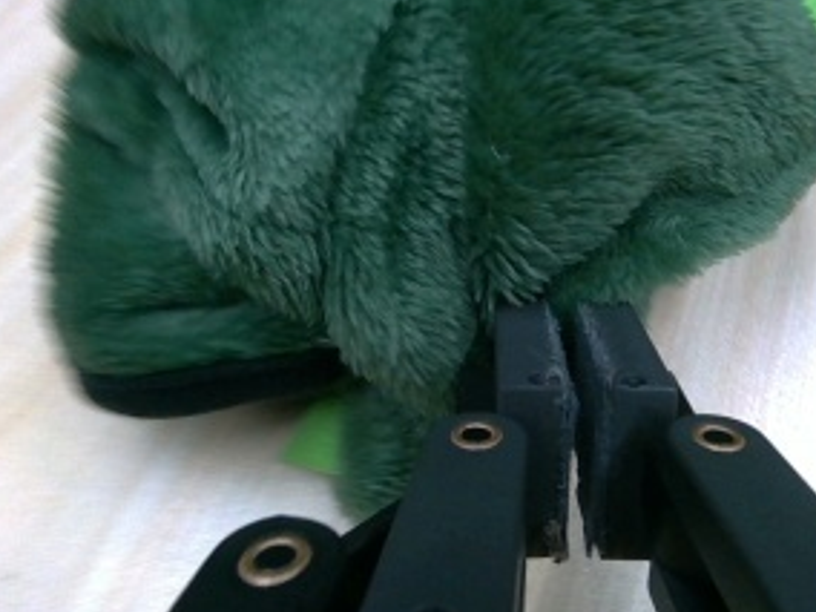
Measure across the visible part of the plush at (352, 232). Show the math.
Actual span ≈ 10.8 cm
Endpoints: (53, 232), (771, 232)
Span in pixels = 771 − 53 = 718 px
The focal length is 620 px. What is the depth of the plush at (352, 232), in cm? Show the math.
Distance from the camera = focal length × actual span ÷ span in pixels = 620 × 10.8 ÷ 718 = 9.3 cm
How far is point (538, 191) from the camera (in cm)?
8.7
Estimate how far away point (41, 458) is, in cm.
11.2
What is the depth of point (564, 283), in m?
0.094
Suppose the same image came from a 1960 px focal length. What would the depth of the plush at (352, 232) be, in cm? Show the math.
Distance from the camera = focal length × actual span ÷ span in pixels = 1960 × 10.8 ÷ 718 = 29.5 cm
